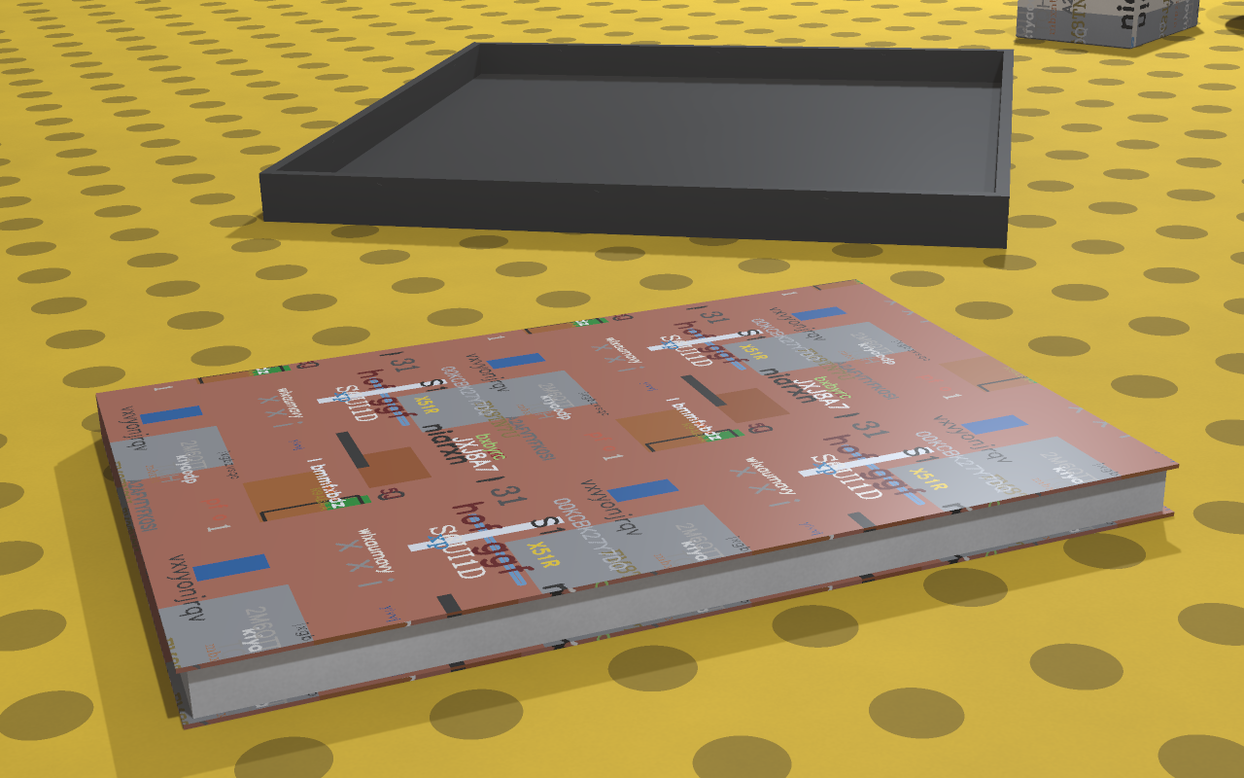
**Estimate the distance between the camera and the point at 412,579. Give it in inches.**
13.2

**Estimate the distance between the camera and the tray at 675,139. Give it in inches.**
28.3

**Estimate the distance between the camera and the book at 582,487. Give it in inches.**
14.7

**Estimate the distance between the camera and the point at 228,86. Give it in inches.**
34.1

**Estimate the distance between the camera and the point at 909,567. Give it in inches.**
14.2

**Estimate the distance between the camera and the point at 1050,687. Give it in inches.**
12.5

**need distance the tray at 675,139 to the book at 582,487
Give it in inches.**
14.5

